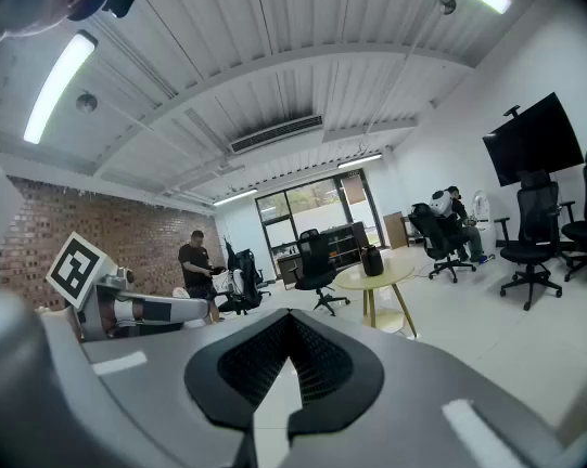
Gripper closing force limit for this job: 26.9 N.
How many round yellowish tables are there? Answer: There is one round yellowish table.
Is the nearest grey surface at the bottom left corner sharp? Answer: No, it looks blurry at the bottom left corner.
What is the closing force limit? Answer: The closing force limit is 26.9 N.
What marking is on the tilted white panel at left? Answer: A black and white square marker
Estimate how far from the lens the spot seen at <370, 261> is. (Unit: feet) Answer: 3.3
